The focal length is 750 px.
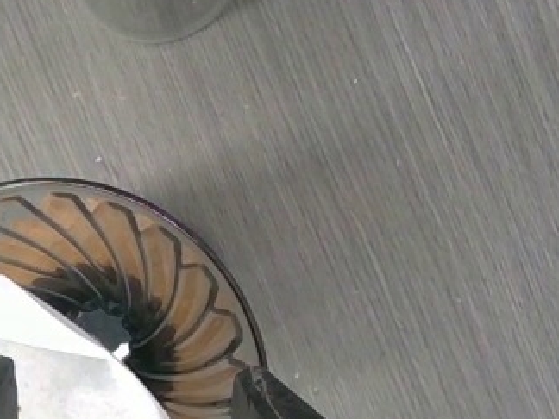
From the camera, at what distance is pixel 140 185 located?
377 millimetres

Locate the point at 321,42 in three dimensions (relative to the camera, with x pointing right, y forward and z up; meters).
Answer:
(0.018, 0.383, 0.080)

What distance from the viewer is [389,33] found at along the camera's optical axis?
385 millimetres

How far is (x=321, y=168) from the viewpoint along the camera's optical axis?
383 millimetres

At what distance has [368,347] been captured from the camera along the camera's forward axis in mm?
385

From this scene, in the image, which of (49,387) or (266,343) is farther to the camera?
(266,343)

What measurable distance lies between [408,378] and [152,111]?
0.186m

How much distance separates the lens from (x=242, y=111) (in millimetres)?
380

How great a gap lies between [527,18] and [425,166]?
8.2 cm

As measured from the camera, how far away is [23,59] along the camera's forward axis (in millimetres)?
373

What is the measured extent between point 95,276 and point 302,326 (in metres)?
0.205

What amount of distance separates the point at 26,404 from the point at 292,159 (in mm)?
251

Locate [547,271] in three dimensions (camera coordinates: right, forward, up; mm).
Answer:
(127, 390, -32)

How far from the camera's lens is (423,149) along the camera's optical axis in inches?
15.19

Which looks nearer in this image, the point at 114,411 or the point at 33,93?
the point at 114,411

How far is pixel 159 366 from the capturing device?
0.626ft

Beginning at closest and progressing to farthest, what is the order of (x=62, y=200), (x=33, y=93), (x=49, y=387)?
(x=49, y=387), (x=62, y=200), (x=33, y=93)
